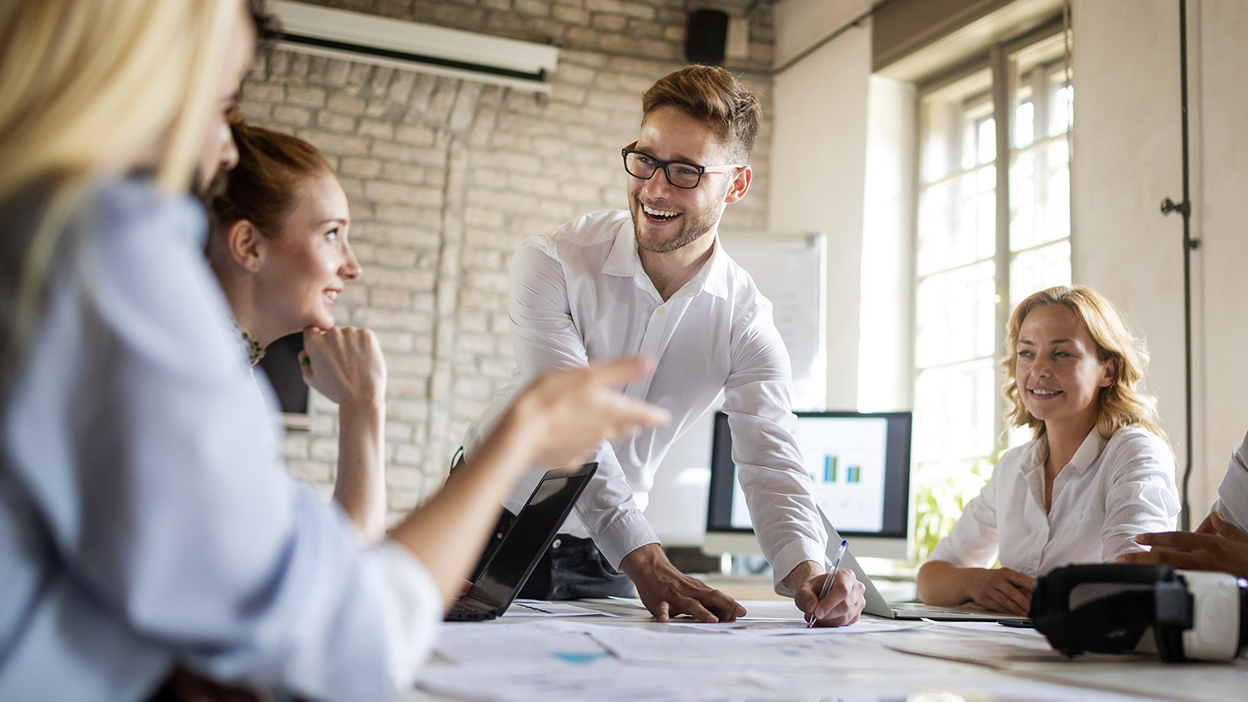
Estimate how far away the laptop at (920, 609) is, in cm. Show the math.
Opposite edges: (818, 510), (1015, 619)
Real span: about 41.0 cm
Span in pixels = sqrt((1015 - 818)^2 + (619 - 510)^2) = 225 px
Focal length: about 990 px
Depth = focal length * real span / span in pixels = 990 * 41.0 / 225 = 180.4 cm
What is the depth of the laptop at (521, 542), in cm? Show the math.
Opposite edges: (595, 463), (446, 619)
Real span: about 31.8 cm
Span in pixels = sqrt((595 - 446)^2 + (619 - 463)^2) = 216 px
Depth = focal length * real span / span in pixels = 990 * 31.8 / 216 = 145.8 cm
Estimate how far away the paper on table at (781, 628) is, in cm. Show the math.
Opposite edges: (669, 626), (914, 626)
Real span: about 34.3 cm
Span in pixels = 914 - 669 = 245 px
Depth = focal length * real span / span in pixels = 990 * 34.3 / 245 = 138.6 cm
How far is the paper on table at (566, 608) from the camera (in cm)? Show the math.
Opposite edges: (502, 614), (614, 614)
Real span: about 17.5 cm
Span in pixels = 614 - 502 = 112 px
Depth = focal length * real span / span in pixels = 990 * 17.5 / 112 = 154.7 cm
